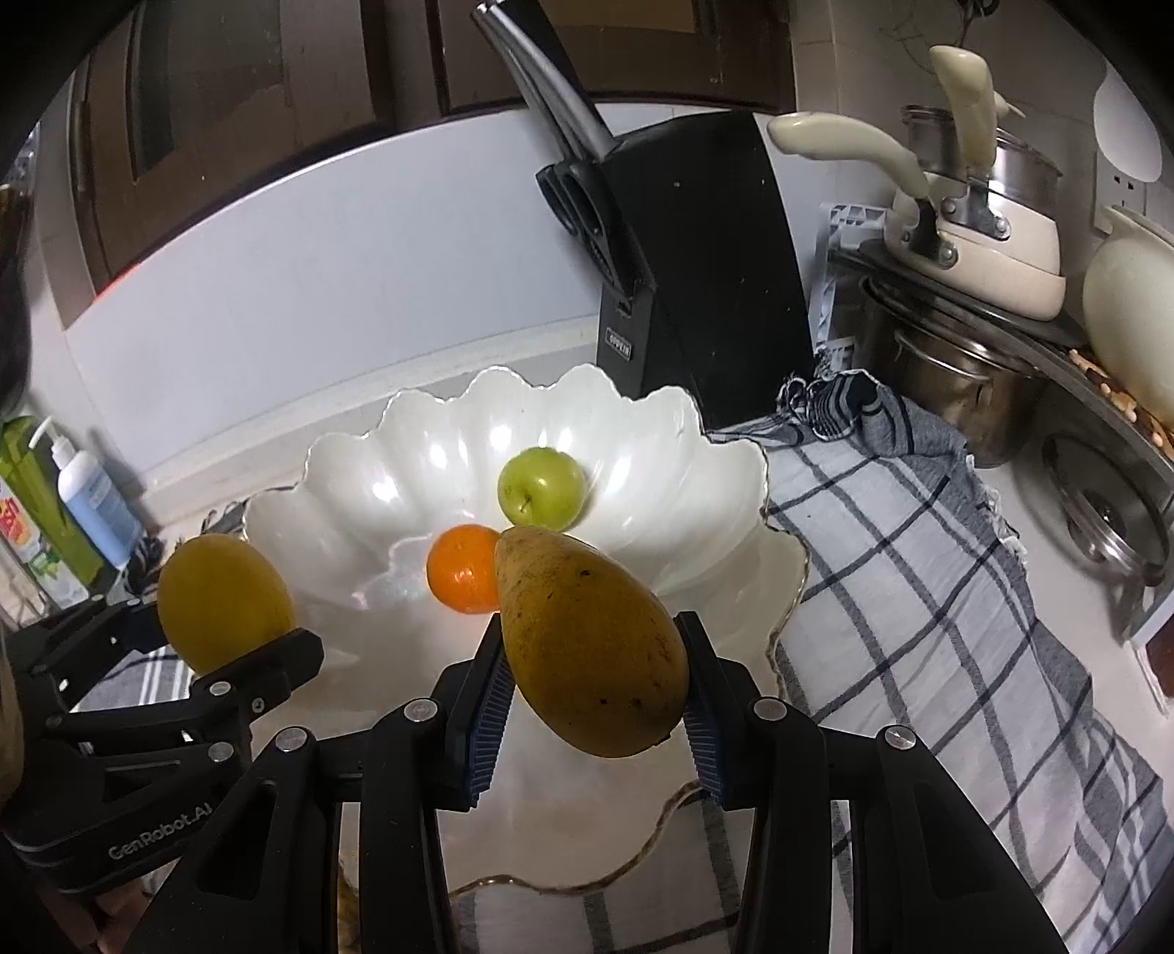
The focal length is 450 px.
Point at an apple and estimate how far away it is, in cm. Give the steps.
Position in the image: (541, 489)
Edges: (498, 480), (590, 495)
Apparent size = √((590 - 498)² + (495 - 480)²) = 93 px
Actual size ≈ 5.0 cm
Distance from the camera = focal length · actual size / apparent size = 450 · 5.0 / 93 = 24.2 cm
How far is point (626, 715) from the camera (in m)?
0.080
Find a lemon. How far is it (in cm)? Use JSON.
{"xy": [221, 599], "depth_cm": 10.8}
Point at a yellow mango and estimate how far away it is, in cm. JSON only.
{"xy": [588, 646], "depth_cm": 8.3}
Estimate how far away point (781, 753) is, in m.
0.061
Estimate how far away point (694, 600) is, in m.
0.202
